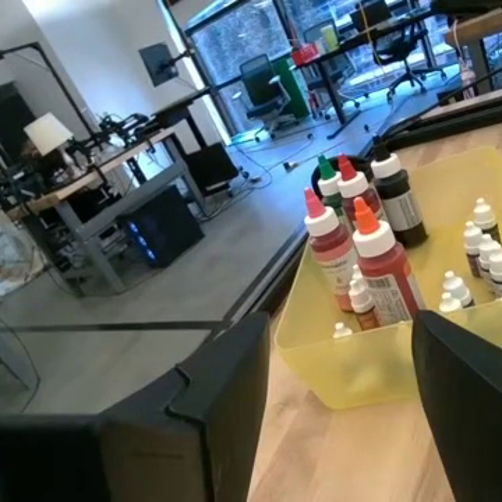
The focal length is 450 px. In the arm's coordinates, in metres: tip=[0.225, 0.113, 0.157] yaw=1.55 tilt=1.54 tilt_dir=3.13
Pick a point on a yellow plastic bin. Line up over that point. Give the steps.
Yellow plastic bin: at (357, 370)
Going straight down, the gripper lands: below the image
Offset right in the image ≈ -0.024 m
Offset up in the image ≈ 0.148 m
Image right, in the arm's axes = (cos(yaw), sin(yaw)) = (cos(1.55), sin(1.55)) = (0.021, 1.000)
Image up, in the arm's axes = (-sin(yaw), cos(yaw)) = (-1.000, 0.021)
Move = offset right · image right + offset up · image up = -0.024 · (0.021, 1.000) + 0.148 · (-1.000, 0.021) = (-0.149, -0.021) m
New position = tip + move = (0.225, 0.113) + (-0.149, -0.021) = (0.076, 0.092) m
Length of the move = √((-0.149)² + (-0.021)²) = 0.150 m
Lined up before moving (within 0.02 m)? 0.150 ≥ 0.02, so no
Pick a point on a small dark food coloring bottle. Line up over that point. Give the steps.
Small dark food coloring bottle: at (391, 176)
Going straight down, the gripper lands: below the image
Offset right in the image ≈ 0.055 m
Offset up in the image ≈ 0.338 m
Image right, in the arm's axes = (cos(yaw), sin(yaw)) = (cos(1.55), sin(1.55)) = (0.021, 1.000)
Image up, in the arm's axes = (-sin(yaw), cos(yaw)) = (-1.000, 0.021)
Move = offset right · image right + offset up · image up = 0.055 · (0.021, 1.000) + 0.338 · (-1.000, 0.021) = (-0.337, 0.062) m
New position = tip + move = (0.225, 0.113) + (-0.337, 0.062) = (-0.112, 0.175) m
Length of the move = √((-0.337)² + 0.062²) = 0.343 m
Lined up before moving (within 0.02 m)? 0.343 ≥ 0.02, so no
